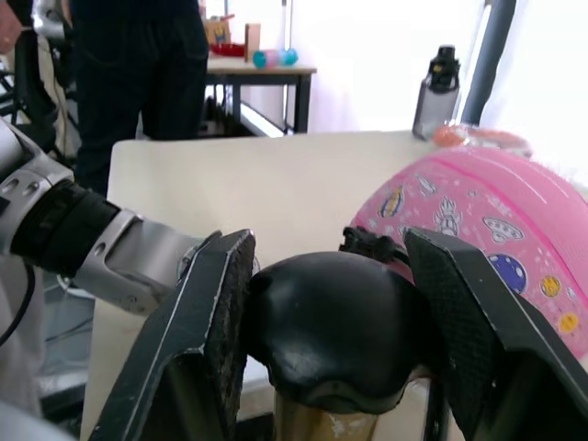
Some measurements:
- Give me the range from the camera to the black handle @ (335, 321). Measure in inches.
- 2.8 inches
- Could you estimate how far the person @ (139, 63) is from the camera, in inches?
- 40.1 inches
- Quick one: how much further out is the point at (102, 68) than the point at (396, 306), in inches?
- 36.5 inches
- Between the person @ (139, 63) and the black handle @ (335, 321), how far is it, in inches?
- 45.2 inches
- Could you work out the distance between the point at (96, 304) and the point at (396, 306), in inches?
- 12.7 inches
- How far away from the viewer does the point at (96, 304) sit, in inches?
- 12.6 inches
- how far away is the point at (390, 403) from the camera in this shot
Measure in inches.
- 2.6 inches
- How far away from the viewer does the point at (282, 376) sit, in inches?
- 2.7 inches
